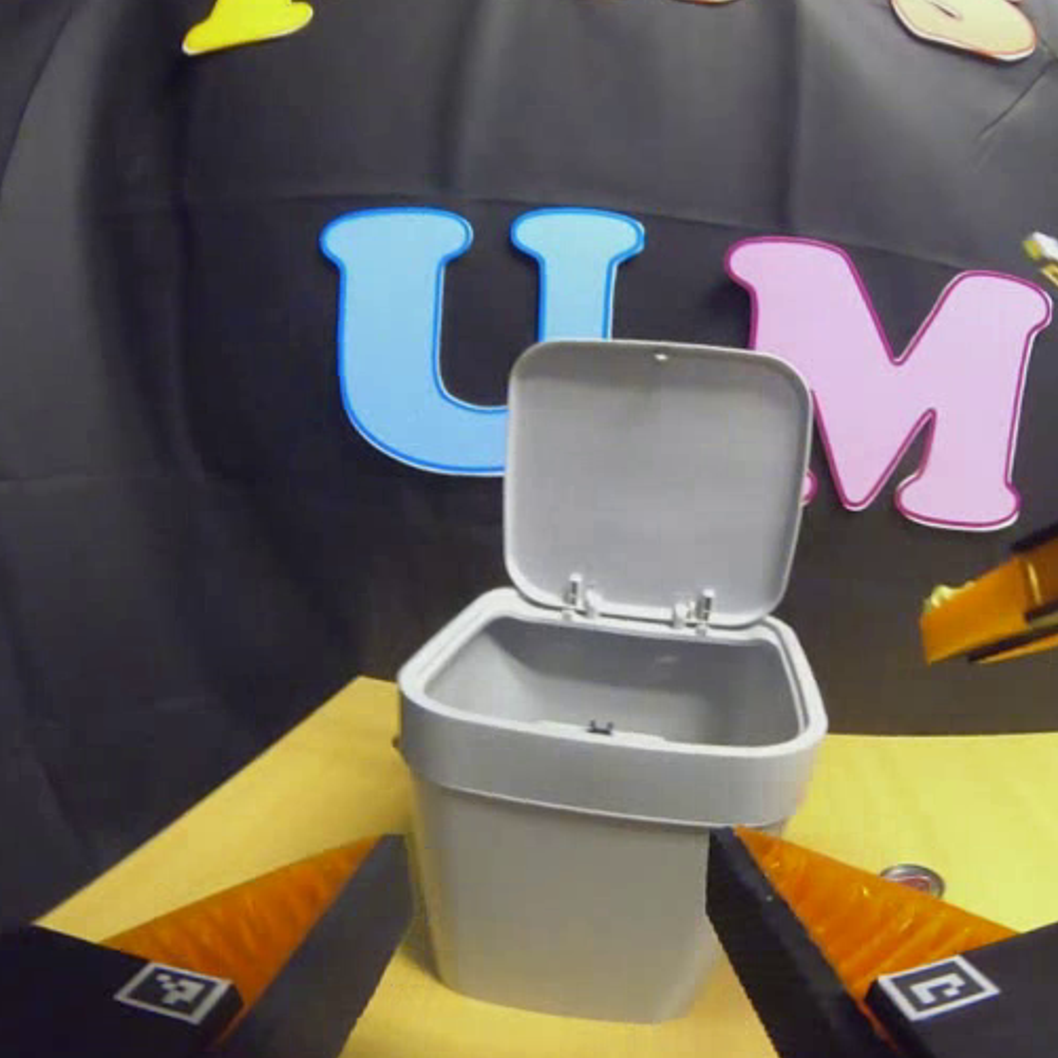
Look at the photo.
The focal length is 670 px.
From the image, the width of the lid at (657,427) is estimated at 19.5 cm.
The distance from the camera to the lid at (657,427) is 41.9 cm.
